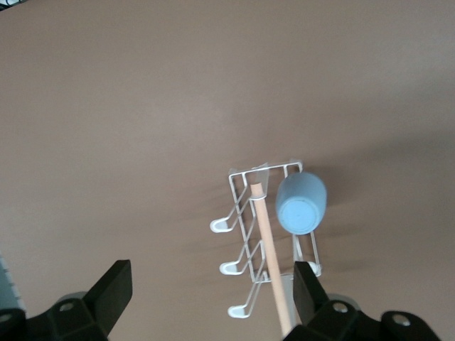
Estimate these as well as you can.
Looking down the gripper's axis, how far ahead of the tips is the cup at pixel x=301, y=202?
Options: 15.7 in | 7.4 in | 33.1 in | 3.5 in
7.4 in

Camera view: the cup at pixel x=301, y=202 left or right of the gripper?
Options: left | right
right

